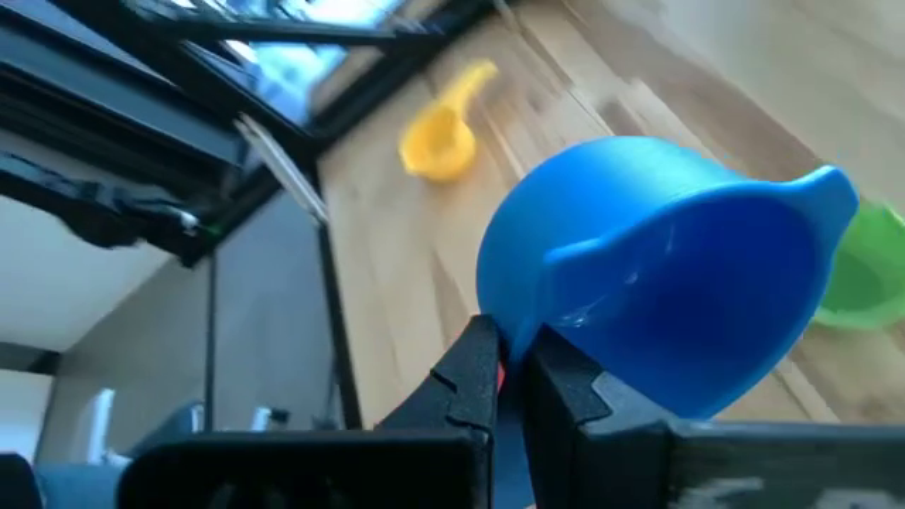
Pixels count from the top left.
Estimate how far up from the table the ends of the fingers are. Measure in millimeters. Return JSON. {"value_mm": 228}
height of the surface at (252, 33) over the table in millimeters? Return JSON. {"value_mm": 163}
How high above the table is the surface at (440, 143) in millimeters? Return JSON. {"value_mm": 31}
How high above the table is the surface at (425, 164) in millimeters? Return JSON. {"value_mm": 33}
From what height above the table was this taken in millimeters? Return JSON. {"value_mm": 323}
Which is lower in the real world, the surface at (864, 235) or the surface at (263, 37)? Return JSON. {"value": "surface at (864, 235)"}
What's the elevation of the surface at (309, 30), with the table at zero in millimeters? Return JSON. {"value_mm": 128}
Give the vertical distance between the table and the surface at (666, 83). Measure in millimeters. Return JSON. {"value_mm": 0}
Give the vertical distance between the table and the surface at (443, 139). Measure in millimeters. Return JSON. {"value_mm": 31}
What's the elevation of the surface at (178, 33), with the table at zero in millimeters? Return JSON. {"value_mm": 211}
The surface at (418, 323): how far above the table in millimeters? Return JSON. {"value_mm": 0}
